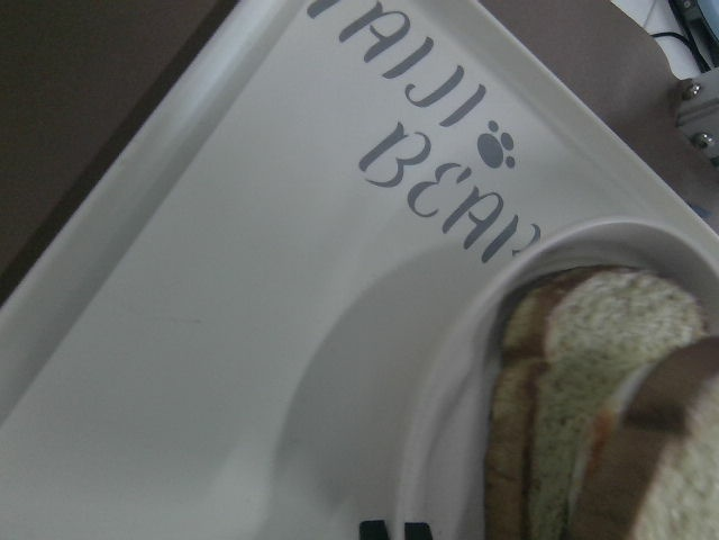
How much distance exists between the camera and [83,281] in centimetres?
14.8

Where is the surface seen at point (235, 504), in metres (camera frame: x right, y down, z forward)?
(-0.038, 0.071, 0.159)

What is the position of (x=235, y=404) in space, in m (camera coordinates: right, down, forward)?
(-0.039, 0.041, 0.163)

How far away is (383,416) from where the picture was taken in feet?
0.604

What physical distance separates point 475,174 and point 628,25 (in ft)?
0.440

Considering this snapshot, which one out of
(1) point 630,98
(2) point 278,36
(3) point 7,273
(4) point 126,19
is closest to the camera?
(3) point 7,273

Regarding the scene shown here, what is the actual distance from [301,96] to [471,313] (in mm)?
98

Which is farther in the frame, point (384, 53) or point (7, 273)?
point (384, 53)

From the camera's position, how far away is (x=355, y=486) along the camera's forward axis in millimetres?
177

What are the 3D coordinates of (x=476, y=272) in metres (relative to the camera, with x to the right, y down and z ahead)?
(0.047, 0.000, 0.208)

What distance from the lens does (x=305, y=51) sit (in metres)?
0.186

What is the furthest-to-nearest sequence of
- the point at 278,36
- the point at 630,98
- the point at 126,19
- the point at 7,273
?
the point at 630,98 > the point at 278,36 > the point at 126,19 > the point at 7,273

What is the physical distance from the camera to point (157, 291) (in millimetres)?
157

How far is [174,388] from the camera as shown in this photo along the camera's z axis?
156mm

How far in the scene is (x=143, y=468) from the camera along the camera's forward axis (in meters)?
0.149

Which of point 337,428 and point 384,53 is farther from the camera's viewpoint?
point 384,53

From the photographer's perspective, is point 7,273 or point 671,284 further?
point 671,284

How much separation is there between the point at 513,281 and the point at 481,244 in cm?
2.6

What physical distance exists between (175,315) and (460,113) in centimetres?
13.6

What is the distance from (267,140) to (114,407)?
3.78 inches

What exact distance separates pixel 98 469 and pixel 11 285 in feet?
0.183

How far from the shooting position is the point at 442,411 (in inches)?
6.90

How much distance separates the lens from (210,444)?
15.8 centimetres
